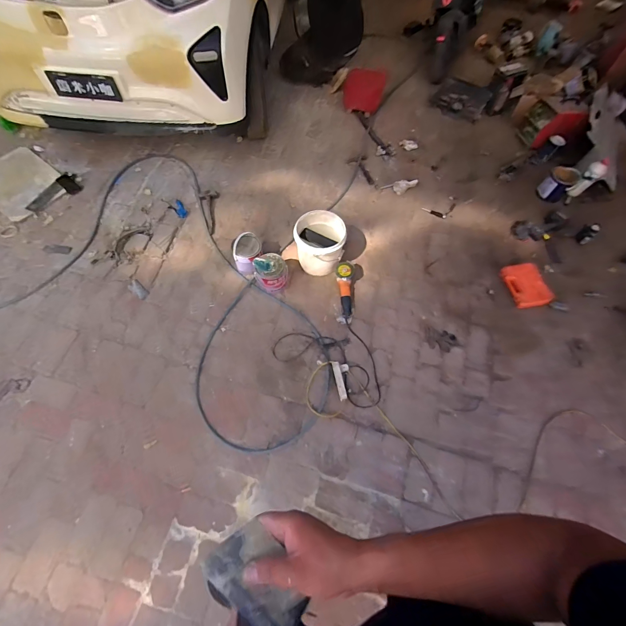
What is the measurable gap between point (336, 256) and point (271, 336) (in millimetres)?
514

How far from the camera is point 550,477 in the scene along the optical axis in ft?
4.416

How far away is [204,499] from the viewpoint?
128.5cm

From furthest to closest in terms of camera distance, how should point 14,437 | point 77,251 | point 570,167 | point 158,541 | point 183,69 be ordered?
point 570,167 → point 77,251 → point 183,69 → point 14,437 → point 158,541

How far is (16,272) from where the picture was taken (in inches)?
66.34

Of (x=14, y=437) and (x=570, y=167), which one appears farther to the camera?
(x=570, y=167)

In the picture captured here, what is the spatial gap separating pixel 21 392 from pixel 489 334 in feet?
7.283

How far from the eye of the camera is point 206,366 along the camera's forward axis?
4.892 feet

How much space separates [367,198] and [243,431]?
4.893 feet

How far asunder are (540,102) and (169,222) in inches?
97.64

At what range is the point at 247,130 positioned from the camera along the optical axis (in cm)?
200.2

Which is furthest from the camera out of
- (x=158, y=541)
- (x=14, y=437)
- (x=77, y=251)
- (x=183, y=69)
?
(x=77, y=251)

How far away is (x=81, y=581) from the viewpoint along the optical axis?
117.4cm

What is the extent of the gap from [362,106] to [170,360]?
6.878ft

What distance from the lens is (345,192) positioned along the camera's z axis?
1977 mm

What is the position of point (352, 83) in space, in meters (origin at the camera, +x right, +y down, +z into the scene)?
(0.270, -1.573, 2.197)

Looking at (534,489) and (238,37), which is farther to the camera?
(238,37)

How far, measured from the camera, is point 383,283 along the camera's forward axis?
67.05 inches

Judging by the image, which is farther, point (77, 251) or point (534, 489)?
point (77, 251)

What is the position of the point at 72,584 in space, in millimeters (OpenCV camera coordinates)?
(-878, 988, 1167)

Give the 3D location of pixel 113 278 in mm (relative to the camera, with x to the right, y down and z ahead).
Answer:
(-1047, -183, 1684)

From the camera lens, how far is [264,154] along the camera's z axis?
6.971 ft

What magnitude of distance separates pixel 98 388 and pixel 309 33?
2.516 m
